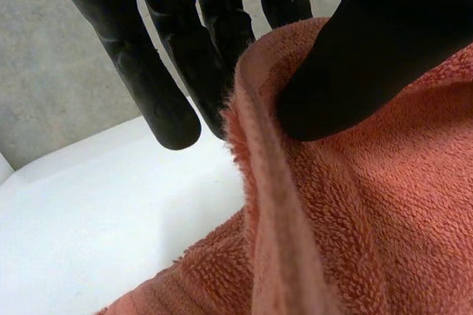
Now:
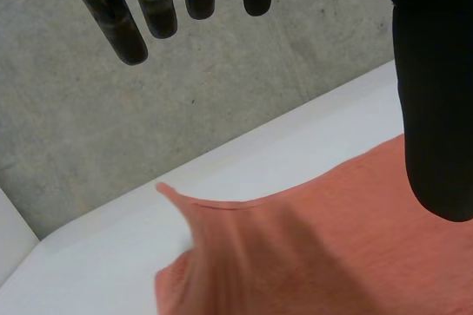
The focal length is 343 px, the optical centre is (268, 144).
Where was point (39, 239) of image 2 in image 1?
[14, 169]
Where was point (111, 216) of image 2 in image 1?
[90, 151]
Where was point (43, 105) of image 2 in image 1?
[15, 23]
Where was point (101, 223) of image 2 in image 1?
[79, 157]
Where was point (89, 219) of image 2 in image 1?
[66, 153]
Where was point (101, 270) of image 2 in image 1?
[74, 204]
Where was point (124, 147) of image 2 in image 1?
[107, 79]
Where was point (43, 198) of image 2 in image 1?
[18, 127]
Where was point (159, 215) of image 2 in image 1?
[140, 153]
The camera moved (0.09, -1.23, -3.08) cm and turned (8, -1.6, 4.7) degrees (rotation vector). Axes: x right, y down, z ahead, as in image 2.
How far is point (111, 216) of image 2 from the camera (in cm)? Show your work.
Same point in image 1: (90, 151)
Lens distortion: small
With the camera's turn undone = (90, 151) rotated by (-8, 1.6, -4.7) degrees = (102, 213)
Disparity in x = 102 - 111 = -9 px, too small to triangulate
Depth ~ 54.8 cm
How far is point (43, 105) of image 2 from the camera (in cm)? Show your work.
Same point in image 1: (15, 23)
Lens distortion: small
With the camera's turn undone = (15, 23) rotated by (-8, 1.6, -4.7) degrees = (31, 96)
Disparity in x = 31 - 43 = -12 px
Pixels from centre = 31 - 268 = -237 px
Depth = (focal length * move right - pixels from centre * move ahead) / disparity = (343 * 0.09 - (-237) * (-3.08)) / (-12) = (30.87 - 729.96) / (-12) = -699.09 / (-12) = 58.3 cm
